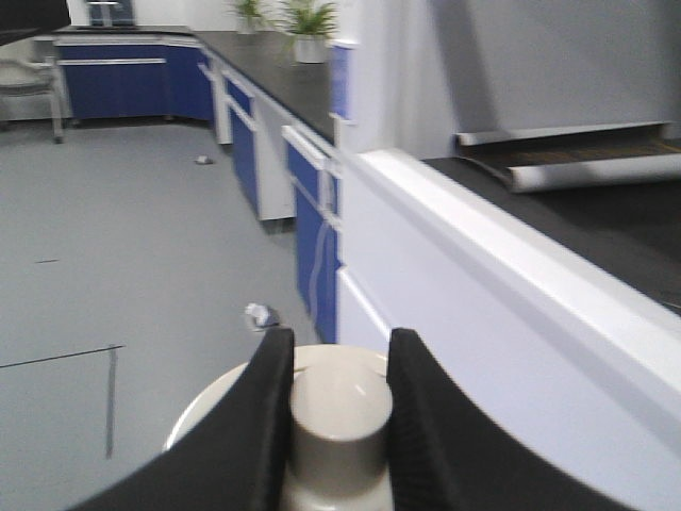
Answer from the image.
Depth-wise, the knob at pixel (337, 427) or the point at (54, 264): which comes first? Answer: the knob at pixel (337, 427)
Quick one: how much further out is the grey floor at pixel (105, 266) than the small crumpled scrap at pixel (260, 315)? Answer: 0.35 metres
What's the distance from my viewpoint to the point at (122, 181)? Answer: 3.08 metres
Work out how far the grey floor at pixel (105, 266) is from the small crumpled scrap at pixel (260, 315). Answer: 0.79 metres
